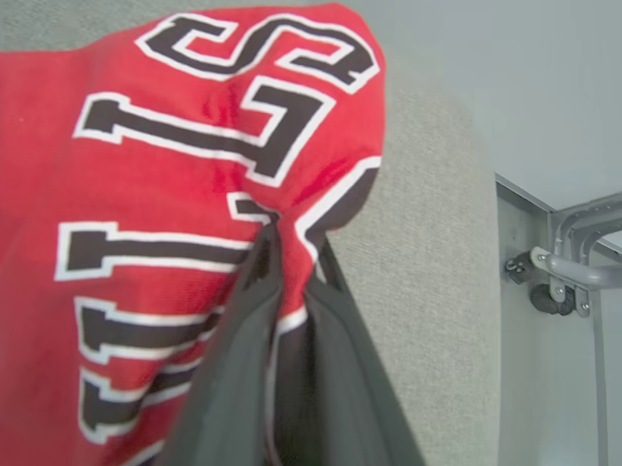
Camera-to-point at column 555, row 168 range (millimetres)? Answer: 737 mm
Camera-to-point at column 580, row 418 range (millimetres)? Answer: 814 mm
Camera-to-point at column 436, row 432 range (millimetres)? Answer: 224 mm
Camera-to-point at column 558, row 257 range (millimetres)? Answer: 815 mm
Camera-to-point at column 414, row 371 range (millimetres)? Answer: 224 mm
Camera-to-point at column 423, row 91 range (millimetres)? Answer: 298 mm
